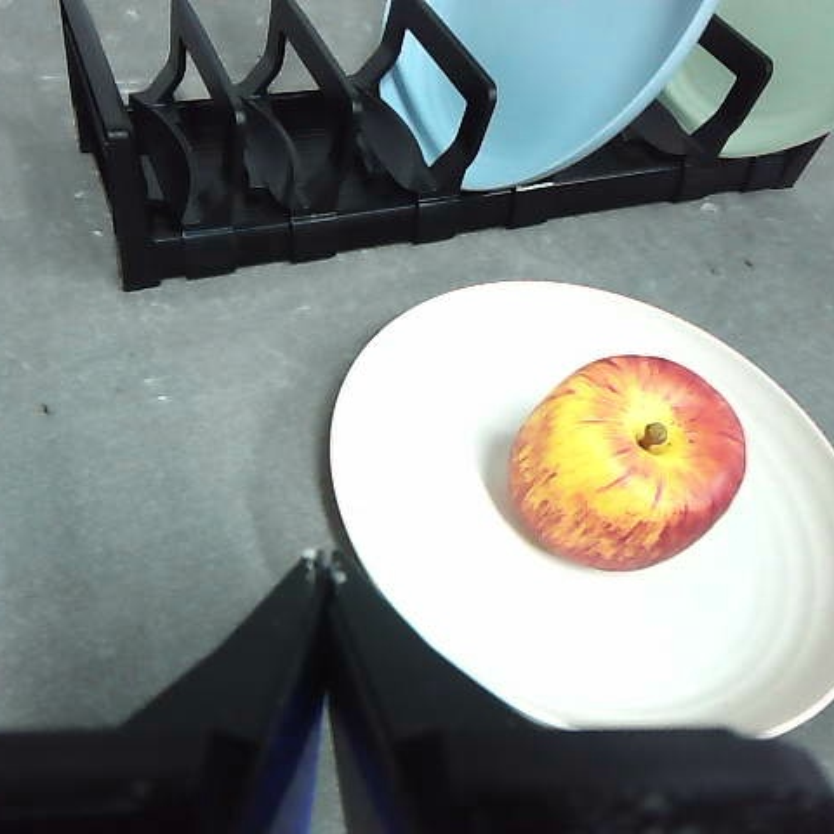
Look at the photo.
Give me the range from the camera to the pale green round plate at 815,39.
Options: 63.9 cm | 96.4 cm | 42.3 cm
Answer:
42.3 cm
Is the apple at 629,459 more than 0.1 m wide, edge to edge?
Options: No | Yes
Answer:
No
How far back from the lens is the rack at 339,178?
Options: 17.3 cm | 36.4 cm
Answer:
36.4 cm
